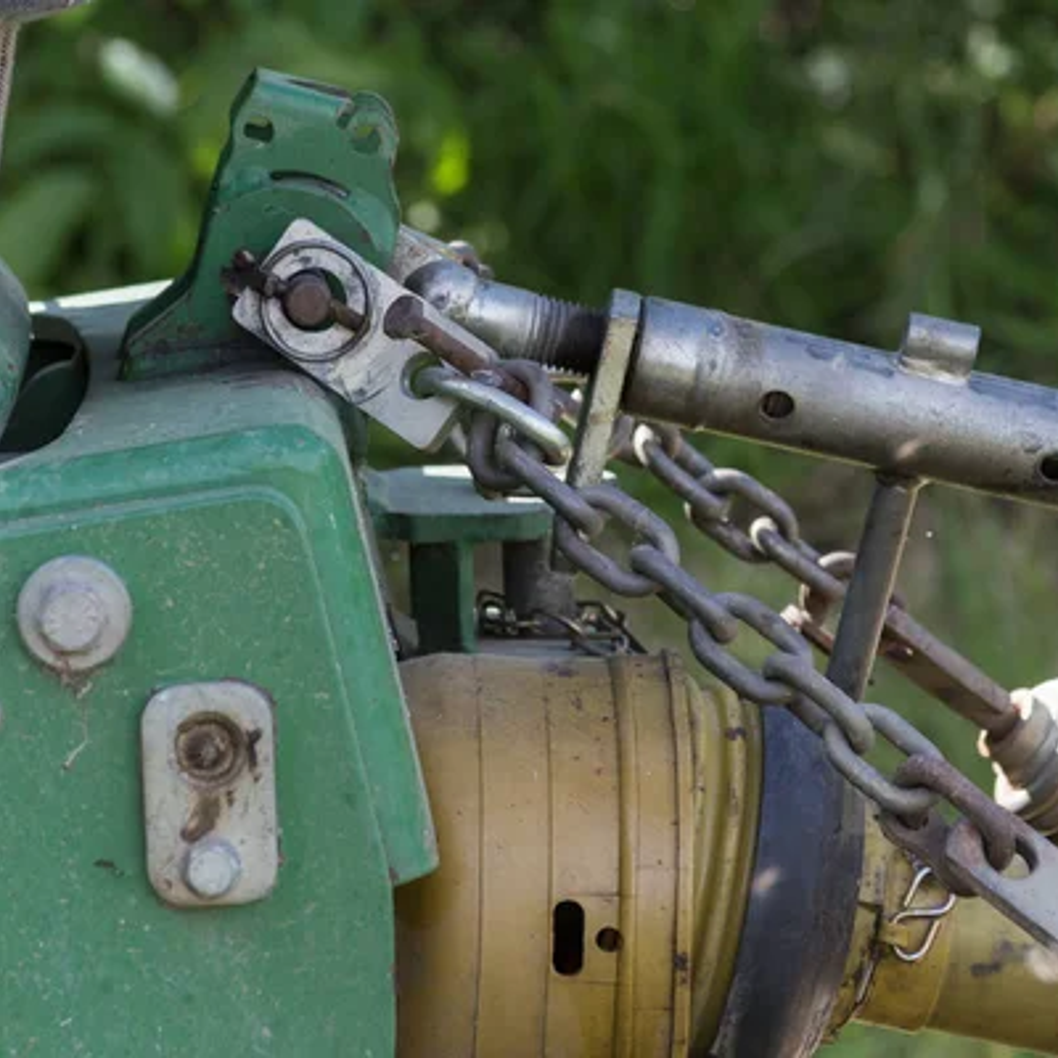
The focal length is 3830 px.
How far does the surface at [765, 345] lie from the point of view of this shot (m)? Depth: 1.62 metres.
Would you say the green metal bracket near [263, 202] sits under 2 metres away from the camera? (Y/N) Y
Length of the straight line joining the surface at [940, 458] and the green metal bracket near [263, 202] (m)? Looks like 0.31 metres.
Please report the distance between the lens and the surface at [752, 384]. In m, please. Its depth is about 1.61 metres.
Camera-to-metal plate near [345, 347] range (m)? 1.57 metres from the camera.
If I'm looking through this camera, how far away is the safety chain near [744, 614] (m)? It's roughly 1.57 metres from the lens.
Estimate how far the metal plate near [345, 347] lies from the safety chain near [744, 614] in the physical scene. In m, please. Roughly 0.20 metres.
